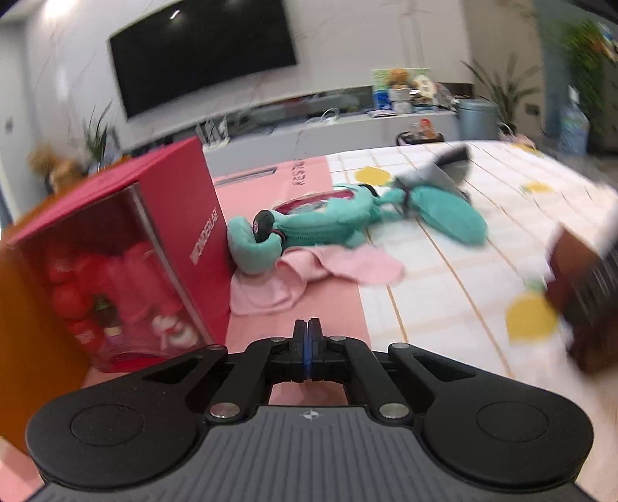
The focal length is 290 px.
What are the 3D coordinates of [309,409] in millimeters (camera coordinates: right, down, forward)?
(0, 35, 60)

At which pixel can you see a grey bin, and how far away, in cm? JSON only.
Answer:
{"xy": [477, 117], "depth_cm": 119.7}

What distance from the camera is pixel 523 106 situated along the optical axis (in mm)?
1497

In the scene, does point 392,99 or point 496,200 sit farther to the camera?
point 392,99

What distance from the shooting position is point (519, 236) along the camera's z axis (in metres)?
0.21

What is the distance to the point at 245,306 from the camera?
7.91 inches

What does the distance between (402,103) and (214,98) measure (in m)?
1.15

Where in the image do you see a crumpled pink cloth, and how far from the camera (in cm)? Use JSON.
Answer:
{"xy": [309, 274], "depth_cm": 20.1}

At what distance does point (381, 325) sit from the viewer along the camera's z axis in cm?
16.3

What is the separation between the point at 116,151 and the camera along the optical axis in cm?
163.8

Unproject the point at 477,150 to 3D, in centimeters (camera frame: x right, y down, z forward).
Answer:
(28.1, -18.1, 40.6)

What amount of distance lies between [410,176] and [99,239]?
0.758ft

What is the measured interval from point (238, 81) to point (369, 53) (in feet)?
2.69

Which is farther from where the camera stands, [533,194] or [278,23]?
[278,23]

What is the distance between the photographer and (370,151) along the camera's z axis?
44.1 cm

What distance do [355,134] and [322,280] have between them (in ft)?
4.75

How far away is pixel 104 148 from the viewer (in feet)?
5.04

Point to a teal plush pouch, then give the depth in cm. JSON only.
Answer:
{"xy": [320, 220], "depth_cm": 22.6}

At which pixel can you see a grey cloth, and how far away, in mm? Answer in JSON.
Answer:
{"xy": [436, 173], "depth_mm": 214}

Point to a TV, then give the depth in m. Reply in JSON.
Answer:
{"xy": [201, 50], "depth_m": 1.276}

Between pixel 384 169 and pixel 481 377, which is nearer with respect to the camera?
pixel 481 377

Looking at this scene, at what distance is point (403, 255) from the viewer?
21.2cm

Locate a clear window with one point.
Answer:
[128, 247]
